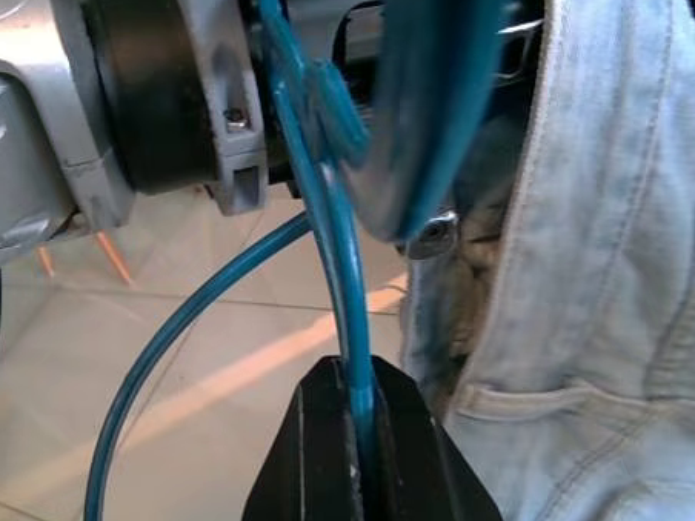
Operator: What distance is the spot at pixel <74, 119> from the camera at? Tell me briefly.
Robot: The spot at pixel <74, 119> appears at a camera distance of 135 mm.
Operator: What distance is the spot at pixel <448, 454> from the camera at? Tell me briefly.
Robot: The spot at pixel <448, 454> appears at a camera distance of 77 mm.
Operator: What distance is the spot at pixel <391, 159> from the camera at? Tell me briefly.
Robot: The spot at pixel <391, 159> appears at a camera distance of 72 mm.
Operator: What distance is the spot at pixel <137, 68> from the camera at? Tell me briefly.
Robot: The spot at pixel <137, 68> appears at a camera distance of 144 mm.
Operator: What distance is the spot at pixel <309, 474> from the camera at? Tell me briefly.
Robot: The spot at pixel <309, 474> appears at a camera distance of 71 mm.
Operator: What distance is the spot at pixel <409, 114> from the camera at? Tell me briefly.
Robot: The spot at pixel <409, 114> appears at a camera distance of 68 mm.
